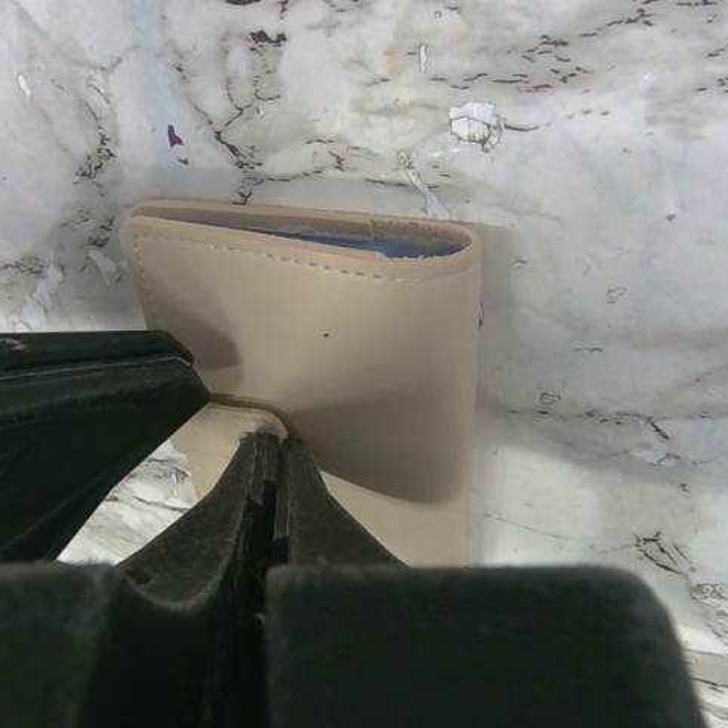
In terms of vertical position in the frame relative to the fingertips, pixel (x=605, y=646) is further down.
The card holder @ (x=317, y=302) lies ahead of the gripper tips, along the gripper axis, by 0.006 m.
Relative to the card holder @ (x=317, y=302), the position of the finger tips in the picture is lower.
